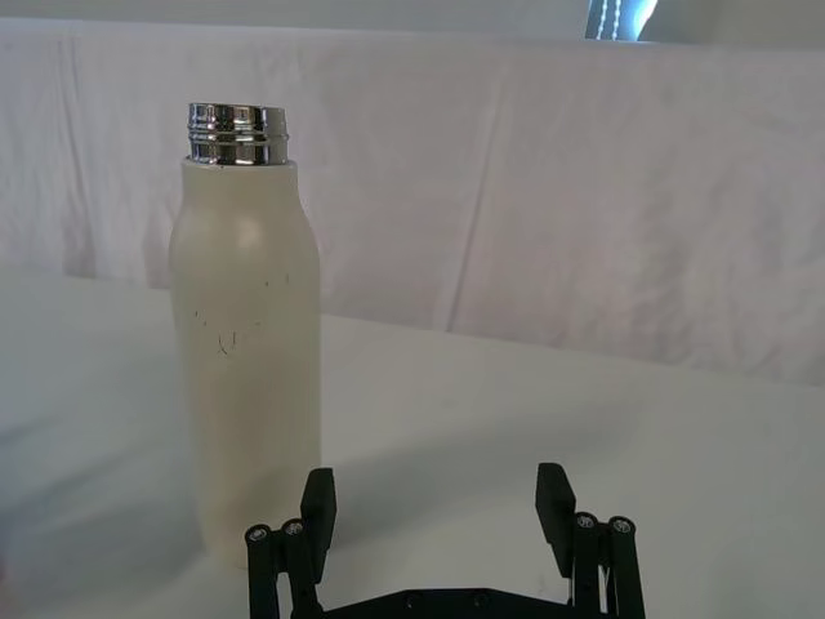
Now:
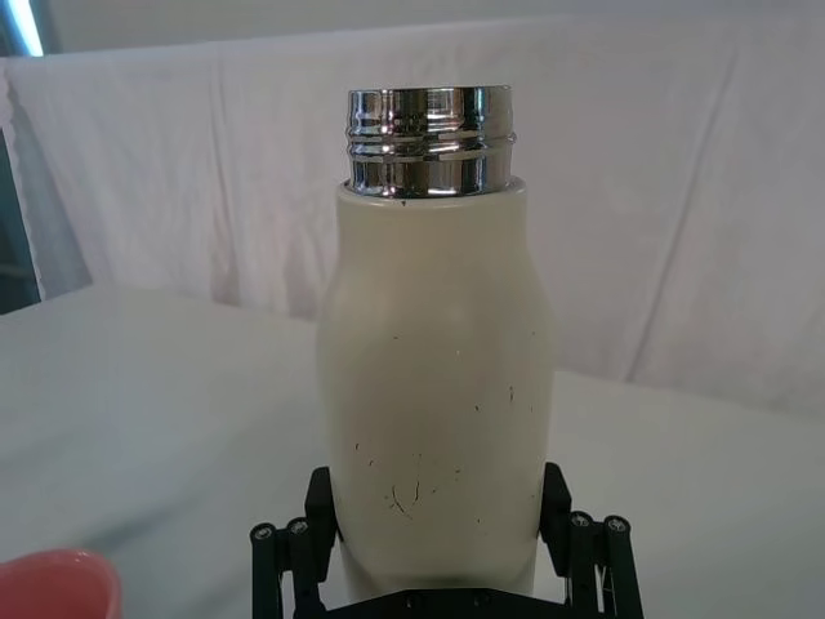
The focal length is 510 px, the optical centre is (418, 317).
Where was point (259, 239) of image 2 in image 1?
[117, 214]
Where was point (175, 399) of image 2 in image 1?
[30, 352]
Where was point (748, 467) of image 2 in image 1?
[514, 377]
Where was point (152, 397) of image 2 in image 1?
[4, 352]
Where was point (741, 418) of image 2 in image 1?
[520, 349]
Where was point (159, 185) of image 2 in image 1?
[2, 157]
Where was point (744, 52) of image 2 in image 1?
[511, 73]
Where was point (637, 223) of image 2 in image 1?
[446, 202]
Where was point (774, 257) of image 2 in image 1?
[541, 228]
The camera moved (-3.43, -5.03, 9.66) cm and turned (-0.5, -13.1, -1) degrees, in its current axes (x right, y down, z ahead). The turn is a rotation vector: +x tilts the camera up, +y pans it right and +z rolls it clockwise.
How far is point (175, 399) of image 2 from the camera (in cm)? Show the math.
In image 1: (30, 352)
Lens distortion: small
Without the rotation = (30, 352) rotated by (0.5, 13.1, 1) degrees = (189, 338)
Shift in y = 338 − 399 = -61 px
Pixels from centre = 338 − 317 = 21 px
Depth = (focal length × move down − pixels from centre × move ahead) / shift = (510 × (-5.03) − 21 × 9.66) / (-61) = (-2565.3 − 202.86) / (-61) = -2768.16 / (-61) = 45.4 cm
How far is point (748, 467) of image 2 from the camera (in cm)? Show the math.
In image 1: (514, 377)
Lens distortion: small
Without the rotation = (514, 377) rotated by (0.5, 13.1, 1) degrees = (641, 380)
Shift in x = 641 − 748 = -107 px
Pixels from centre = 641 − 418 = 223 px
Depth = (focal length × move right − pixels from centre × move ahead) / shift = (510 × (-3.43) − 223 × 9.66) / (-107) = (-1749.3 − 2154.18) / (-107) = -3903.48 / (-107) = 36.5 cm
